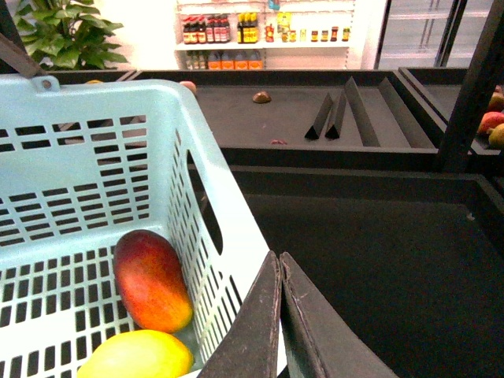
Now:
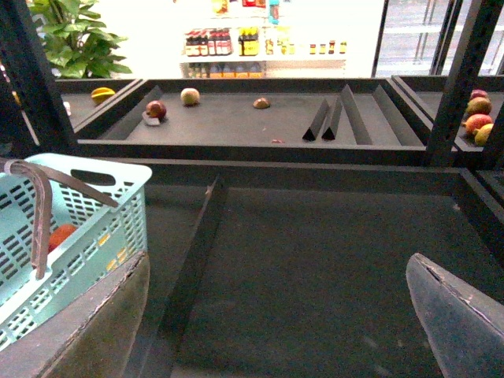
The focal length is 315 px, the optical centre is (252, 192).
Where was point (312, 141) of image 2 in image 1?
[315, 140]
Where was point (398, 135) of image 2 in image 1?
[406, 134]
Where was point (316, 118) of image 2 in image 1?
[320, 115]
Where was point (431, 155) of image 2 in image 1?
[443, 159]
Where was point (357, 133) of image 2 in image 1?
[362, 131]
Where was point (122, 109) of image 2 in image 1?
hidden
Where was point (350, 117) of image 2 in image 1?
[354, 114]
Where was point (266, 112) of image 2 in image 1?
[266, 107]
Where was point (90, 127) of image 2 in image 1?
hidden
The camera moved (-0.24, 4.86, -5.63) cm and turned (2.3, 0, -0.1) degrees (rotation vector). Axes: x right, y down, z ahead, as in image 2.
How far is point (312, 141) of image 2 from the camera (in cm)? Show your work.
In image 1: (315, 140)
Lens distortion: small
Corrected for the turn = (315, 140) rotated by (-2.3, 0, 0.1) degrees = (315, 153)
Disparity in y = 153 − 141 = 12 px
Pixels from centre = 153 − 192 = -39 px
Depth = (focal length × move down − pixels from centre × move ahead) / disparity = (315 × 4.86 − (-39) × (-5.63)) / 12 = (1530.9 − 219.57) / 12 = 1311.33 / 12 = 109.3 cm
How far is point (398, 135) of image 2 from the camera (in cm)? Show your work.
In image 1: (406, 134)
Lens distortion: small
Corrected for the turn = (406, 134) rotated by (-2.3, 0, 0.1) degrees = (405, 147)
Disparity in y = 147 − 135 = 12 px
Pixels from centre = 147 − 192 = -45 px
Depth = (focal length × move down − pixels from centre × move ahead) / disparity = (315 × 4.86 − (-45) × (-5.63)) / 12 = (1530.9 − 253.35) / 12 = 1277.55 / 12 = 106.5 cm
